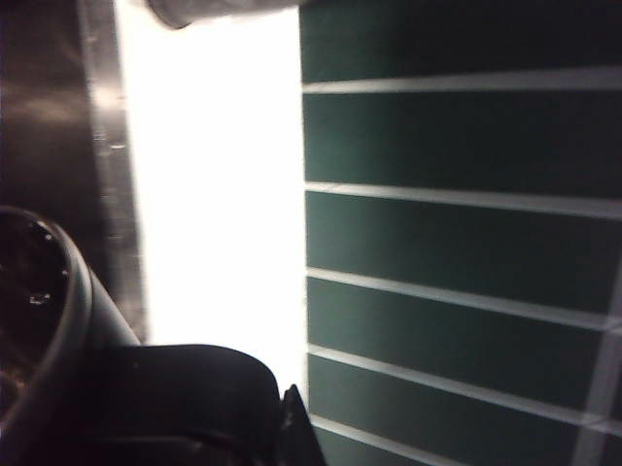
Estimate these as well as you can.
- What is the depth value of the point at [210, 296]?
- 36.6 centimetres.
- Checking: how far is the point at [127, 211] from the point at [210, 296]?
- 11.8 centimetres.
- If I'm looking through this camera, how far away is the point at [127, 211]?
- 27.2 centimetres.
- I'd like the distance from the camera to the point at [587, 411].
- 31.6 centimetres.
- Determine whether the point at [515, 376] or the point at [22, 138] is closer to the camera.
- The point at [22, 138].
